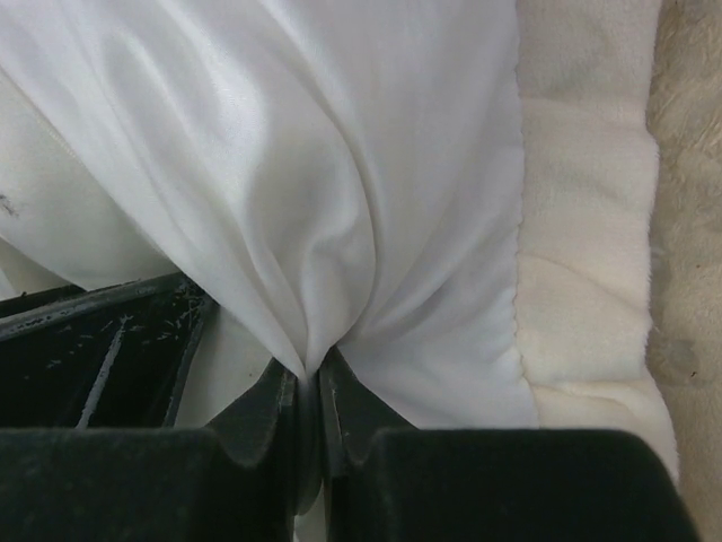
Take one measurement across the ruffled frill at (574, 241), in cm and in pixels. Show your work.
Physical size ~ 3.7 cm
Edges: (519, 244), (647, 239)
Size in pixels = sqrt((647 - 519)**2 + (244 - 239)**2) = 128 px
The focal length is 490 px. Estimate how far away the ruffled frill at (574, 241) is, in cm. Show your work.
Distance = focal length * physical size / size in pixels = 490 * 3.7 / 128 = 14.2 cm
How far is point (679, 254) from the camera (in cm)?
15.5
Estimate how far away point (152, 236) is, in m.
0.148
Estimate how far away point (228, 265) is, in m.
0.126
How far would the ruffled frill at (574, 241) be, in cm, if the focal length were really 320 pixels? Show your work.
Distance = focal length * physical size / size in pixels = 320 * 3.7 / 128 = 9.2 cm
